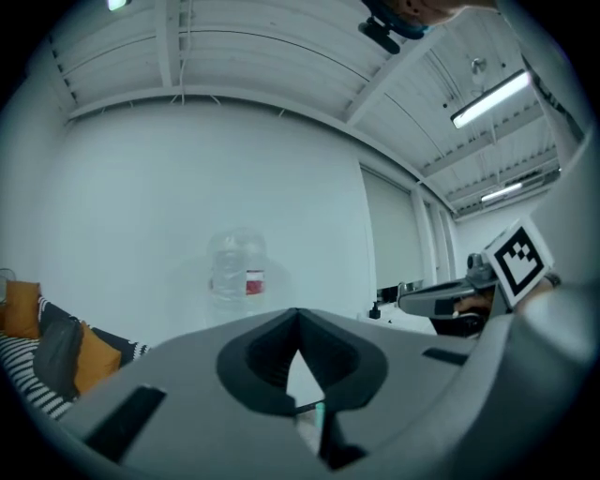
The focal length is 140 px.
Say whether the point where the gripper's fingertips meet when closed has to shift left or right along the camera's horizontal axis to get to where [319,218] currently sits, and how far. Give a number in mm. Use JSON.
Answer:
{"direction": "right", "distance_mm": 147}

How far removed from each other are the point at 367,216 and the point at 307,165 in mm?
736

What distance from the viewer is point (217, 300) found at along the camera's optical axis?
1.589 ft

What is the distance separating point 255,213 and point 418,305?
906 mm

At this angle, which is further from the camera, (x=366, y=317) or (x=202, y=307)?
(x=366, y=317)

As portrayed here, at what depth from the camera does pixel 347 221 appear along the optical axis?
3.826 ft

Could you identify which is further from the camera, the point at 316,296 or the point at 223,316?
the point at 316,296

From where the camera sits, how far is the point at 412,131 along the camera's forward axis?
1321 mm

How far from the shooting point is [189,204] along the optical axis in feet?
2.444

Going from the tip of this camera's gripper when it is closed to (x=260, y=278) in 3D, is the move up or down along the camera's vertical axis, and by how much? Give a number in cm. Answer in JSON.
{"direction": "down", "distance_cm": 11.3}

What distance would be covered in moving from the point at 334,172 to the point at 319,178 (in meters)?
0.226

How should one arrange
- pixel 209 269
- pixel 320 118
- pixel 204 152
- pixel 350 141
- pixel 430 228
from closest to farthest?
pixel 209 269, pixel 204 152, pixel 320 118, pixel 350 141, pixel 430 228

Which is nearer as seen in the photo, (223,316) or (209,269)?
(223,316)

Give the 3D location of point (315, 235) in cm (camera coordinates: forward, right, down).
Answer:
(101.2, 12.0, -2.9)

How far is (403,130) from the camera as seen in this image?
1352mm

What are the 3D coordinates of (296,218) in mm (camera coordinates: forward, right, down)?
(989, -15, -148)

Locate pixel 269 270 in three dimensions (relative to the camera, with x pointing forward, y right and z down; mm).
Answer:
(841, -179, 188)

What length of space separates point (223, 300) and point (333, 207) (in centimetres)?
100.7

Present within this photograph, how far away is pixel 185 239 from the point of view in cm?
69.8

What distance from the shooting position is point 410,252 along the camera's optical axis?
1.810 m

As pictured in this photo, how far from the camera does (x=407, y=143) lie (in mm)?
1531

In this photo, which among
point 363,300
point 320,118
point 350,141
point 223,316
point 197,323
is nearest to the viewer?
point 223,316

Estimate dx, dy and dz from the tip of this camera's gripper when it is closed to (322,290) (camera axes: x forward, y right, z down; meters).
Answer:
(0.828, 0.159, 0.295)

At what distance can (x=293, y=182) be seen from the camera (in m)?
1.054

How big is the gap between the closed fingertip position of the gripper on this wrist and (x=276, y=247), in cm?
79.3

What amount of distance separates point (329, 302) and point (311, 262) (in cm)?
31.7

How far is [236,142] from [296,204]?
715mm
